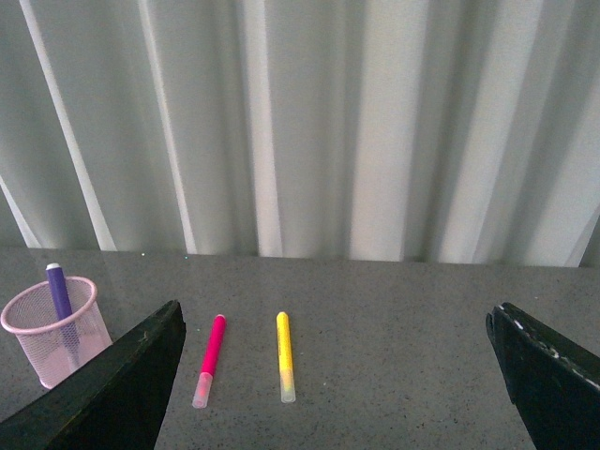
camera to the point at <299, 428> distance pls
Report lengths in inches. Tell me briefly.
14.8 in from the camera.
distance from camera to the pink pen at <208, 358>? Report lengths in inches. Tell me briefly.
17.5 in or so.
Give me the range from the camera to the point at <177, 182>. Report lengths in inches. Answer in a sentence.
The camera is 23.5 in from the point at <177, 182>.
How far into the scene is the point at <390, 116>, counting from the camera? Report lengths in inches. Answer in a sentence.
I'd estimate 20.9 in.
